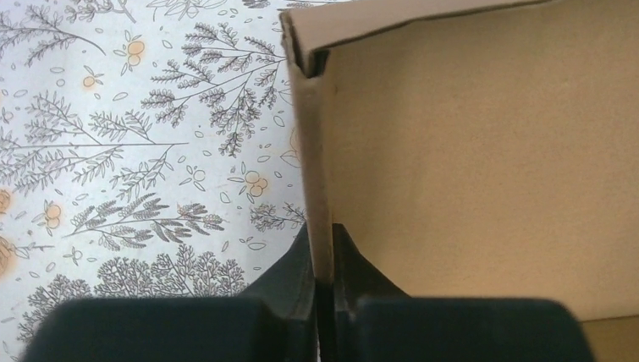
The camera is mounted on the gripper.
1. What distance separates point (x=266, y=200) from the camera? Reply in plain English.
239 millimeters.
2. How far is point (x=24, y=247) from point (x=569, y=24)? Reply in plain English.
336 millimeters
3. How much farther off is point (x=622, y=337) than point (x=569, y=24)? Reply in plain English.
Roughly 56 millimeters.
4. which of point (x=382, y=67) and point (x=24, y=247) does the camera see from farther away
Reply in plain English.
The more distant is point (x=24, y=247).
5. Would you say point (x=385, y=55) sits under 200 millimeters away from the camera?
yes
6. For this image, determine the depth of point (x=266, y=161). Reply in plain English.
It's 245 millimeters away.
